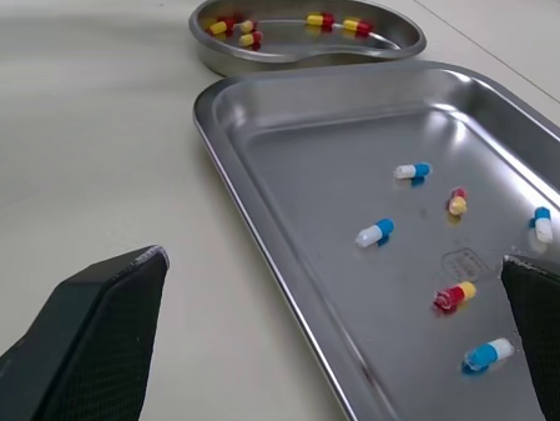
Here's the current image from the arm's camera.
dist point [126, 352] to the tray @ [311, 181]: 8 inches.
estimated depth of point [71, 128]: 11 inches.
nearest to cam (point [126, 352]|the tray @ [311, 181]): Point [126, 352].
estimated depth of point [129, 85]: 12 inches.
less depth (point [80, 71] vs point [284, 8]): Point [80, 71].
estimated depth of point [454, 151]: 12 inches.
range point [129, 85] to point [71, 128]: 2 inches.
estimated depth of point [292, 131]: 12 inches.
